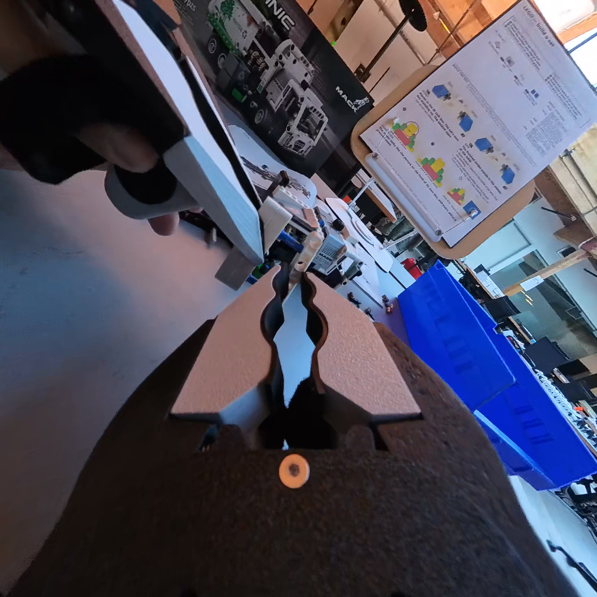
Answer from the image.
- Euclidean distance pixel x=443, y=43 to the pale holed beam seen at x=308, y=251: 7.22 m
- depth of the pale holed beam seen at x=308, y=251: 0.14 m
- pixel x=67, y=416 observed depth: 0.10 m
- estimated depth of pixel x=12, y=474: 0.08 m
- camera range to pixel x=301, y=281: 0.13 m
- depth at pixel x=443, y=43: 4.76 m
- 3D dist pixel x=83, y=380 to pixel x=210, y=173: 0.11 m
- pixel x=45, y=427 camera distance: 0.10 m
